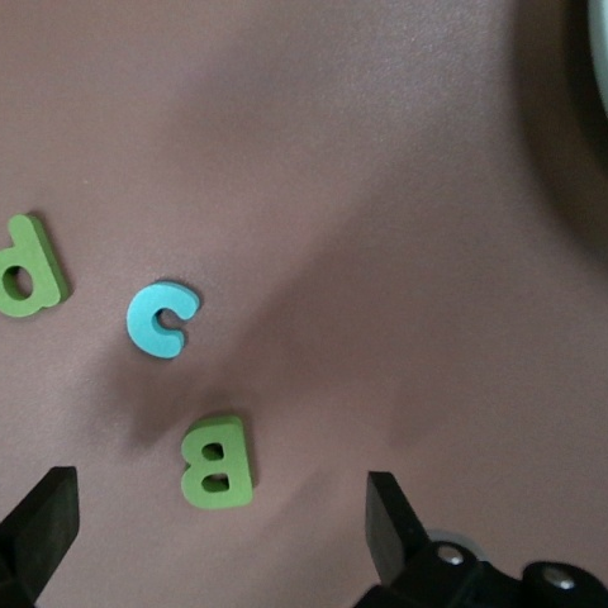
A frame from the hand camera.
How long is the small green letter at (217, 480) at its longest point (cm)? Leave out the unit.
3.3
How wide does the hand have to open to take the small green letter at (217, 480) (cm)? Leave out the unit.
2.1
